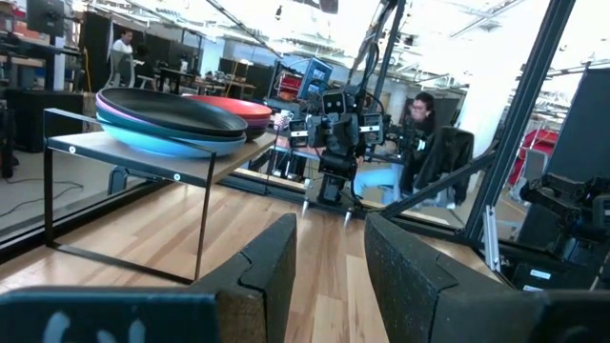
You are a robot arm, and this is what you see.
How far do I need to slide sideways to line up with the pale blue plate @ (163, 142)? No need to be exact. Answer in a sentence. I'd say 174 millimetres left.
Is the gripper going to be short of the dark top plate @ (182, 113) even after moving 580 millimetres in the direction it points? (yes/no) no
In the direction the gripper is pointing, how far off is the pale blue plate @ (163, 142)? No need to be exact. Tell me briefly. About 244 millimetres along the axis.
What side-to-side motion aligns the claw with the dark top plate @ (182, 113)? No need to be exact. Tell me briefly. Approximately 210 millimetres left.
